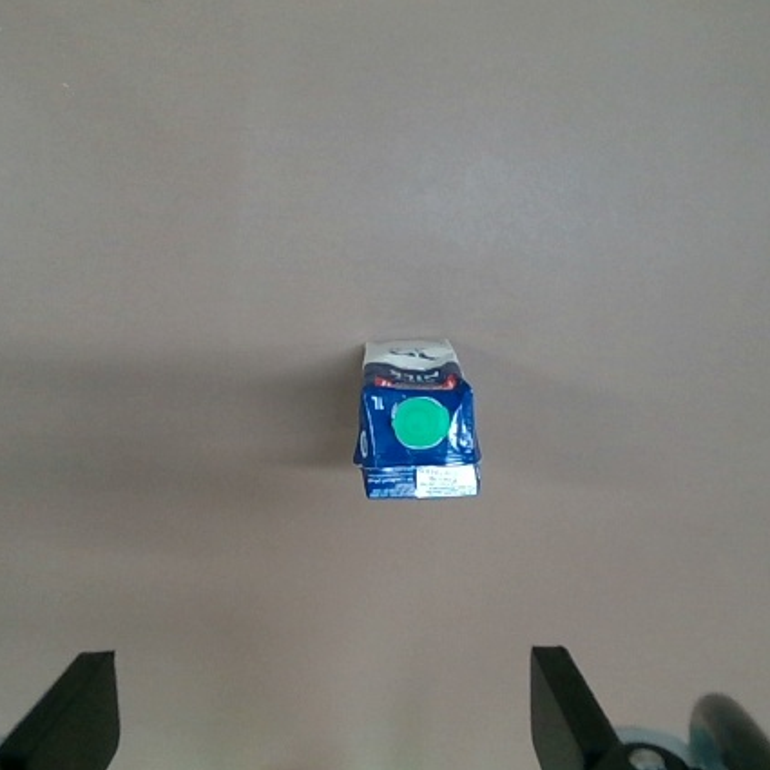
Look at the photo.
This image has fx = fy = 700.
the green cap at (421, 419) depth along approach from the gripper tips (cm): 30.2
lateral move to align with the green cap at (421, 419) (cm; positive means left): -4.7
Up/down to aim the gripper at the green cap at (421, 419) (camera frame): up
